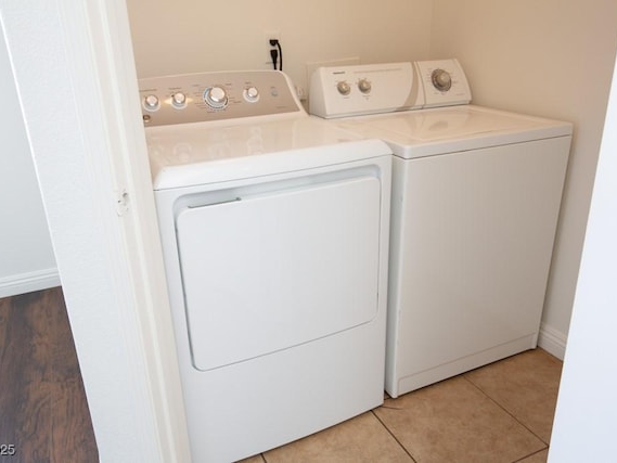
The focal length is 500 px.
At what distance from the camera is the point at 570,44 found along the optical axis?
165 cm

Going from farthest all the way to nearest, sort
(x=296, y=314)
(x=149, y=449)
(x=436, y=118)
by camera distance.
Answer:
(x=436, y=118), (x=296, y=314), (x=149, y=449)

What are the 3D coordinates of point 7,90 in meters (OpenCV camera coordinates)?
(-1.28, -0.60, 2.11)

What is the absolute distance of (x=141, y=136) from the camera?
1026mm

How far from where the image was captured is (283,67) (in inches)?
80.1

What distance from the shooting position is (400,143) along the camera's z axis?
56.0 inches

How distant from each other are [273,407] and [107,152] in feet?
3.05

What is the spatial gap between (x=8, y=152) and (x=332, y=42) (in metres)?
1.49

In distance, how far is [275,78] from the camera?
6.05ft

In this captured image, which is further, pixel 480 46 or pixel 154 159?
pixel 480 46

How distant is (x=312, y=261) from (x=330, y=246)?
65mm

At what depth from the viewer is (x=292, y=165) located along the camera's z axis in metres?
1.28

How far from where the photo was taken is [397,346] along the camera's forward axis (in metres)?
1.63

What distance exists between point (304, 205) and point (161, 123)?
0.62m

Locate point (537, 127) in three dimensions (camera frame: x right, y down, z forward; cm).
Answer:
(73, -33, 160)

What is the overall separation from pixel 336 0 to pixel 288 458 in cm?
172

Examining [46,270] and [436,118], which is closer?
[436,118]

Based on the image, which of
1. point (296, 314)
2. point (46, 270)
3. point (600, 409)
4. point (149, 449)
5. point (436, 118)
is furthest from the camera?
point (46, 270)

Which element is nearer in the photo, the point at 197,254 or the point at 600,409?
the point at 600,409

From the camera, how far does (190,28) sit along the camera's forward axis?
1850 mm

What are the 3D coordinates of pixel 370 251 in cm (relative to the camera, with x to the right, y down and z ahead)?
(18, 6, 147)

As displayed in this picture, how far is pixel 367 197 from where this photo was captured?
1.40 m

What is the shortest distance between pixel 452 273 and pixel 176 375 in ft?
2.98
